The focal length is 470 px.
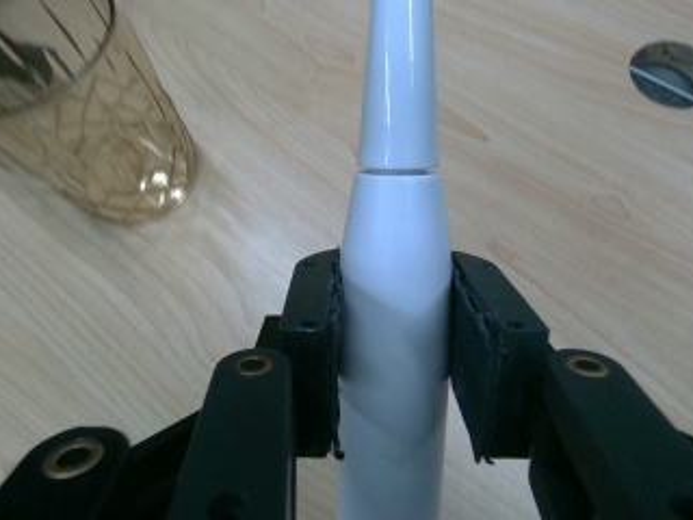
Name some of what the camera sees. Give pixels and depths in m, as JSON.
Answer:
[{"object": "mug", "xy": [57, 102], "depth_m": 0.169}]

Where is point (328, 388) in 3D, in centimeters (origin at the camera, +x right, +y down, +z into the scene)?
(-0.3, 2.1, 7.7)

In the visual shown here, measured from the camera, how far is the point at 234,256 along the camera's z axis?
248mm

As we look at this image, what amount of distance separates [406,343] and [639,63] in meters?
0.283

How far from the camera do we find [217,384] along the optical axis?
6.5cm

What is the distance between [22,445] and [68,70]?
17.9cm

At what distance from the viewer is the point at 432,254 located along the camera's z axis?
87 millimetres

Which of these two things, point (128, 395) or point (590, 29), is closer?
point (128, 395)

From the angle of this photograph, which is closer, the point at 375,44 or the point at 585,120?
the point at 375,44

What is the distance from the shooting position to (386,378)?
9.0cm

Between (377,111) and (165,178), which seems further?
(165,178)

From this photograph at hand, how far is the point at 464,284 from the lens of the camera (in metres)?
0.091

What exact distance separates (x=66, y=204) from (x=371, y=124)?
0.242 meters

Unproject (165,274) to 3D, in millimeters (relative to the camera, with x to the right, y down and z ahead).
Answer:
(-95, 7, 247)

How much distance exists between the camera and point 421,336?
8.9cm

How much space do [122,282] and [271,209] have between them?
87mm

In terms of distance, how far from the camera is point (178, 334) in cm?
23.5

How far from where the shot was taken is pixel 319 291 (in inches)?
3.38
